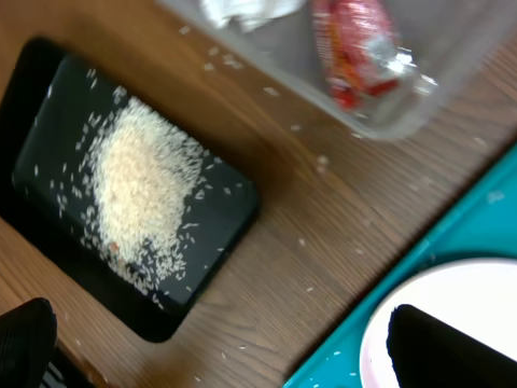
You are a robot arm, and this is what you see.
Along the tool axis, the white plate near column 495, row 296 sits beyond the tool tip by 5 inches.
Counting only the direction the gripper points, the teal tray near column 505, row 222 is ahead of the jaw tips by 6 inches.
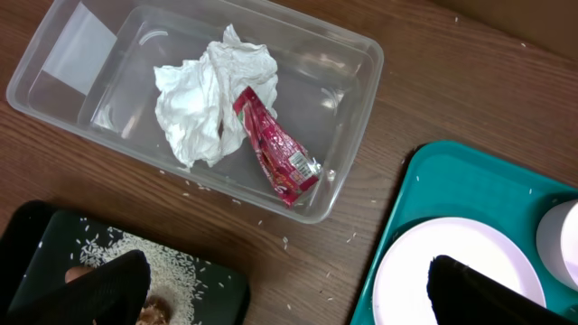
Along the tool axis, the red wrapper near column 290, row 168 sits beyond the tool tip by 9 inches.
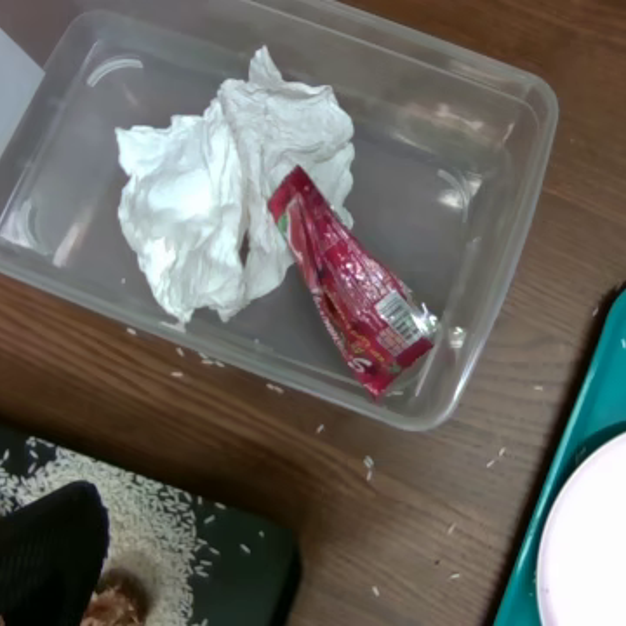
Along the tool axis, the red wrapper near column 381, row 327 sits beyond the tool tip by 9 inches.
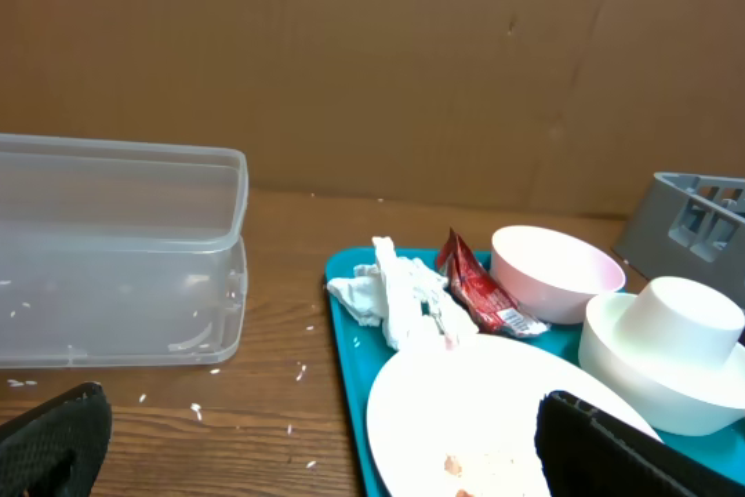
Along the tool axis, the teal tray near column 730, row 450 sits beyond the tool tip by 6 inches.
